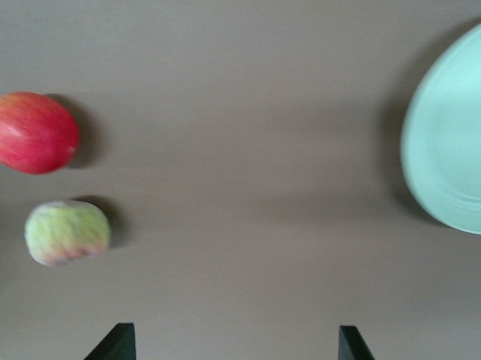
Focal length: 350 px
the plate at (474,132) left/right from fingers: 0.230 metres to the right
the red fruit at (29,132) fingertip range: 0.277 metres
the plate at (474,132) vertical offset from gripper line, end-effector frame: 0.114 metres up
approach-axis distance from the gripper tips to the plate at (474,132): 0.203 metres
